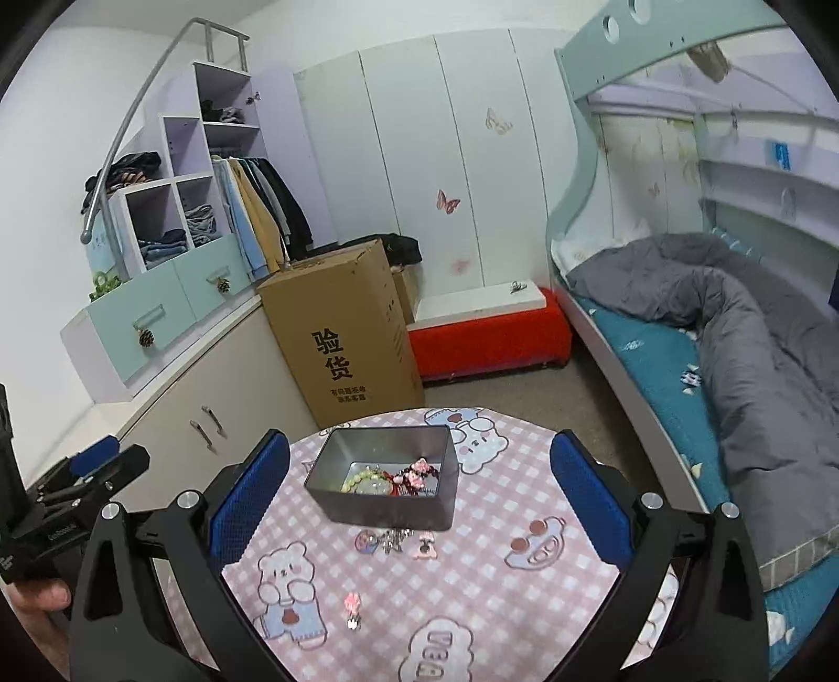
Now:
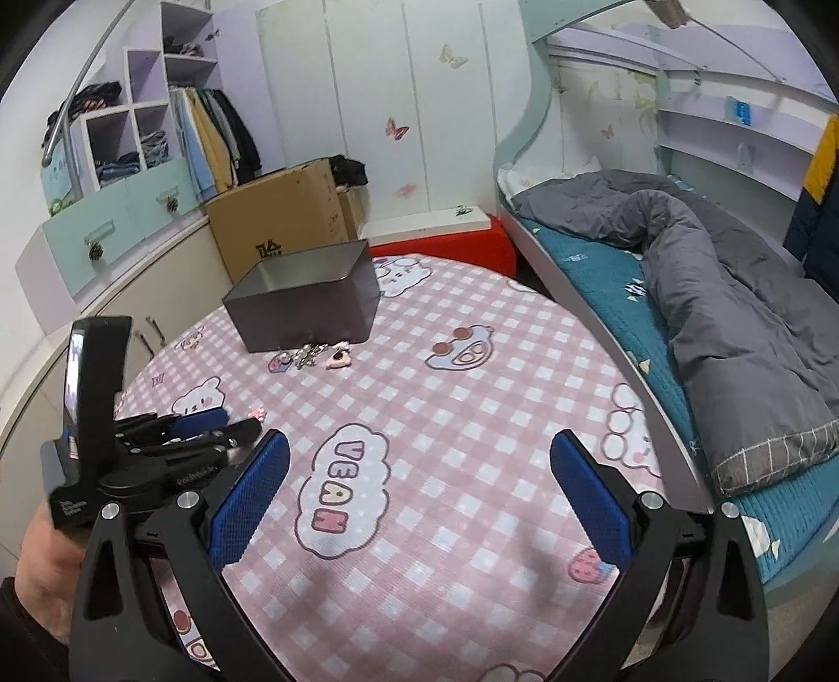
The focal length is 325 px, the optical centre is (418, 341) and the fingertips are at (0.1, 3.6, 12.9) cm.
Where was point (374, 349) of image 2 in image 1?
[458, 541]
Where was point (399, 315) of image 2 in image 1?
[479, 500]
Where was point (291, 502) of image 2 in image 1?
[392, 674]
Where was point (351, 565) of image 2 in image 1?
out of view
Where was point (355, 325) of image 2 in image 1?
[438, 517]
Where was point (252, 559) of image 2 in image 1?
out of view
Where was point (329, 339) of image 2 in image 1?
[413, 523]
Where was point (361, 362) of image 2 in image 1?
[446, 554]
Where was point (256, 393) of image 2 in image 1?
[347, 572]
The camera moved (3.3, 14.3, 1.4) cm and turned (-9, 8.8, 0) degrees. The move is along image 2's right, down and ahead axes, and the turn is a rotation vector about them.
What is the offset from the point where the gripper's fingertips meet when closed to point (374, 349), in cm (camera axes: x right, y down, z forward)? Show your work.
Match in image 1: (458, 541)
Lens distortion: too large to triangulate
Depth ~ 29.0 cm
Right of the camera = (x - centre x) * depth / focal length = (374 - 418) * 29.0 / 325 = -3.9 cm
Down from the camera = (y - centre y) * depth / focal length = (349 - 341) * 29.0 / 325 = 0.7 cm
From the fingertips = (right, down, depth) - fingertips = (-3.9, 0.7, 29.0) - (0.1, 3.6, 12.9) = (-4.0, -2.9, 16.1) cm
Is that point where the fingertips would close? no
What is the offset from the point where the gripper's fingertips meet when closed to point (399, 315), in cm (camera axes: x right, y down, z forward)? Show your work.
Match in image 1: (479, 500)
Lens distortion: too large to triangulate
Depth ~ 32.6 cm
Right of the camera = (x - centre x) * depth / focal length = (399 - 418) * 32.6 / 325 = -1.9 cm
Down from the camera = (y - centre y) * depth / focal length = (315 - 341) * 32.6 / 325 = -2.6 cm
From the fingertips = (right, down, depth) - fingertips = (-1.9, -2.6, 32.6) - (0.1, 3.6, 12.9) = (-2.0, -6.2, 19.7) cm
Is that point where the fingertips would close? no
